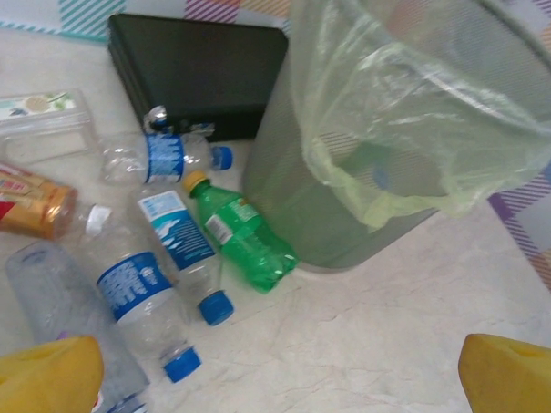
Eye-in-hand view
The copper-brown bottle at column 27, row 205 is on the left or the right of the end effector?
Left
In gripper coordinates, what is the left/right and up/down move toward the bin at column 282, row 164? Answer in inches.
0.2in right and 1.4in down
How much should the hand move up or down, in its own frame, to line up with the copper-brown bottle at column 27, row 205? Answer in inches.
2.1in down
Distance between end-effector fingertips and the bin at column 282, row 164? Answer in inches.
11.1in
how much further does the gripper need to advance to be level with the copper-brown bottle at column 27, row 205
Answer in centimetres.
21.9cm
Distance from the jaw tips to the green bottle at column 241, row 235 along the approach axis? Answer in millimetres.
268mm
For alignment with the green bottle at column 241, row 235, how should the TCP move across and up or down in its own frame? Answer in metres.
0.038m left and 0.110m down
